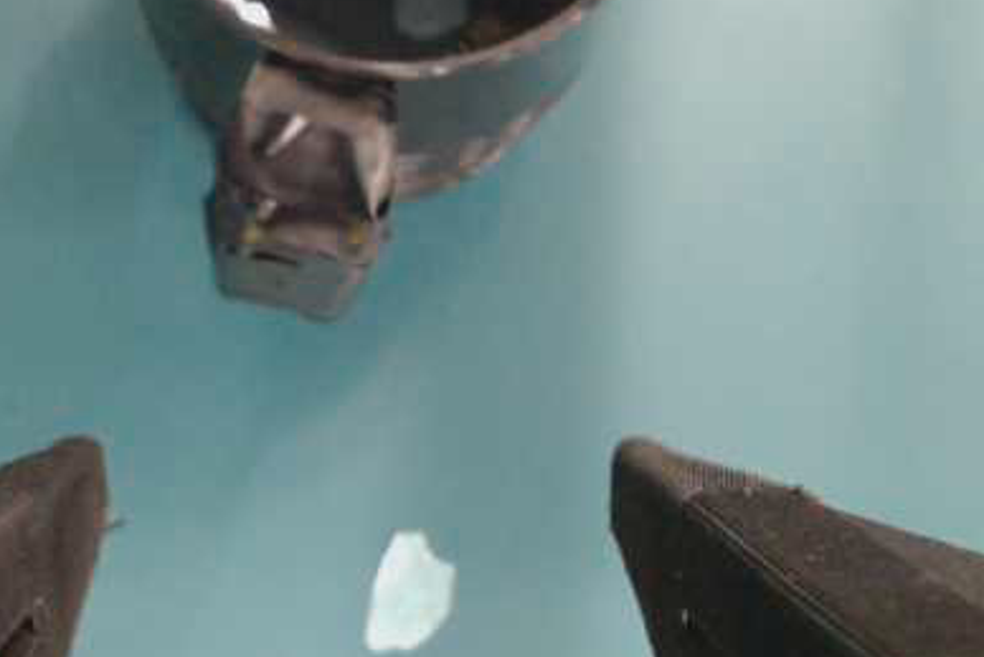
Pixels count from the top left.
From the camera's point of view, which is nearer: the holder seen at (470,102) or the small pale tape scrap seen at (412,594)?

holder

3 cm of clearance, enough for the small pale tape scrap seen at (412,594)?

yes

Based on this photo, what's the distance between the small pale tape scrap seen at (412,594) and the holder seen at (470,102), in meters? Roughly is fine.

0.08

